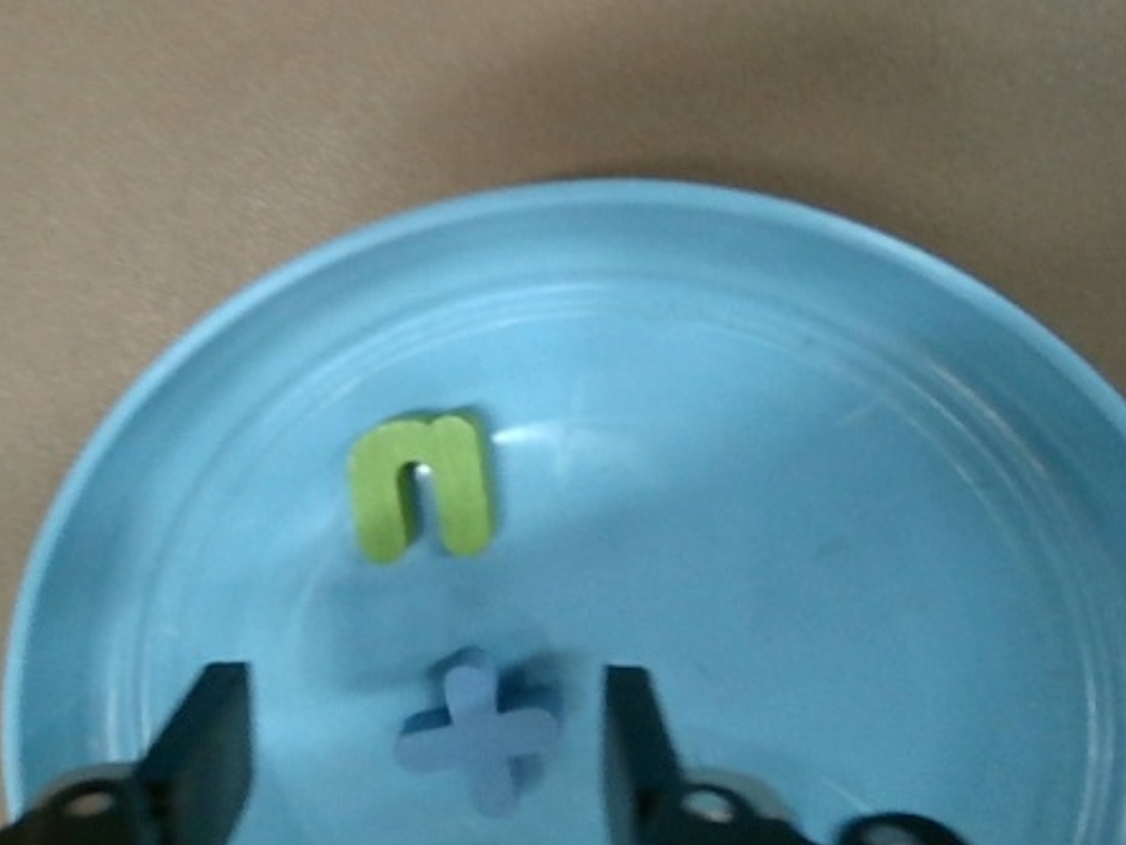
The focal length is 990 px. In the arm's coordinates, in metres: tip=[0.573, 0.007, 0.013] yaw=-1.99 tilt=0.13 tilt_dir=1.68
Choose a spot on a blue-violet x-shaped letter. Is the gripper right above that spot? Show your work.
Blue-violet x-shaped letter: at (478, 729)
Where the gripper would land: (432, 718)
Gap right in the picture ≈ 0.008 m
Gap up in the picture ≈ -0.002 m
Picture right, in the arm's axes = (cos(yaw), sin(yaw)) = (cos(-1.99), sin(-1.99)) = (-0.407, -0.913)
Picture up, in the arm's axes = (-sin(yaw), cos(yaw)) = (0.913, -0.407)
Move = gap right × picture right + gap up × picture up = 0.008 × (-0.407, -0.913) + (-0.002) × (0.913, -0.407) = (-0.005, -0.006) m
Goal = tip + move = (0.573, 0.007) + (-0.005, -0.006) = (0.568, 0.001) m
Length of the move = √((-0.005)² + (-0.006)²) = 0.008 m
Lined up (within 0.02 m)? 0.008 < 0.02, so yes
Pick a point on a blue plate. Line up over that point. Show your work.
Blue plate: at (883, 518)
Where the gripper would land: (432, 718)
Gap right in the picture ≈ 0.077 m
Gap up in the picture ≈ 0.036 m
Picture right, in the arm's axes = (cos(yaw), sin(yaw)) = (cos(-1.99), sin(-1.99)) = (-0.407, -0.913)
Picture up, in the arm's axes = (-sin(yaw), cos(yaw)) = (0.913, -0.407)
Move = gap right × picture right + gap up × picture up = 0.077 × (-0.407, -0.913) + 0.036 × (0.913, -0.407) = (0.002, -0.085) m
Goal = tip + move = (0.573, 0.007) + (0.002, -0.085) = (0.575, -0.078) m
Length of the move = √(0.002² + (-0.085)²) = 0.085 m
Lined up to begin with (within 0.02 m)? 0.085 ≥ 0.02, so no
